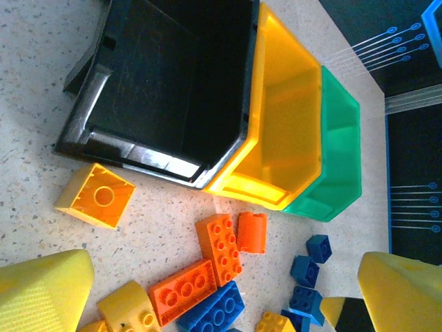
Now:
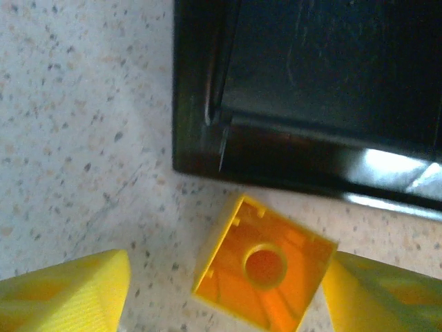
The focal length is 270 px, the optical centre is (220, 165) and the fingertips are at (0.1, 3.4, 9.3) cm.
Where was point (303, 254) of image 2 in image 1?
[121, 190]
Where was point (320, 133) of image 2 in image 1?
[130, 140]
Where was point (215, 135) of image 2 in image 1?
[84, 136]
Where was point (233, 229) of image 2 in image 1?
[90, 179]
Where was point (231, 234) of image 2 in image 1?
[88, 182]
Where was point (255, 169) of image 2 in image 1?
[99, 154]
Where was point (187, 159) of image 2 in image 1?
[68, 146]
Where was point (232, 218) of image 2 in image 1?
[90, 174]
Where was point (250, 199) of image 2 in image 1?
[99, 165]
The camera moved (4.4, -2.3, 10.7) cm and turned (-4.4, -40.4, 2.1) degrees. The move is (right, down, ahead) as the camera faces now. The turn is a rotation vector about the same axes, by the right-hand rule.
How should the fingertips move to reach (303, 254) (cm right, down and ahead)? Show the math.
Same point in image 1: (121, 190)
Lens distortion: small
Without the rotation = (121, 190) rotated by (4.4, 40.4, -2.1) degrees = (320, 168)
Parallax in y = 168 - 254 = -86 px
Pixels from centre = 168 - 165 = 3 px
Depth = (focal length * move down - pixels from centre * move ahead) / parallax = (270 * (-2.3) - 3 * 10.7) / (-86) = (-621 - 32.1) / (-86) = -653.1 / (-86) = 7.6 cm
Right of the camera = (x - centre x) * depth / focal length = (303 - 220) * 7.6 / 270 = 2.3 cm
Down from the camera = (y - centre y) * depth / focal length = (254 - 165) * 7.6 / 270 = 2.5 cm
Offset = (right, down, depth) - fingertips = (2.3, 2.5, 7.6) - (0.1, 3.4, 9.3) = (2.2, -0.9, -1.7) cm
Between the fingers? maybe
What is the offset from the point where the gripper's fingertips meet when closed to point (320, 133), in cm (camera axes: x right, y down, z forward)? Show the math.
Same point in image 1: (130, 140)
Lens distortion: small, but the parallax is too slight for a reliable depth
Depth: about 7.8 cm
Right of the camera = (x - centre x) * depth / focal length = (320 - 220) * 7.8 / 270 = 2.9 cm
Down from the camera = (y - centre y) * depth / focal length = (133 - 165) * 7.8 / 270 = -0.9 cm
Offset = (right, down, depth) - fingertips = (2.9, -0.9, 7.8) - (0.1, 3.4, 9.3) = (2.8, -4.3, -1.5) cm
Between the fingers? no
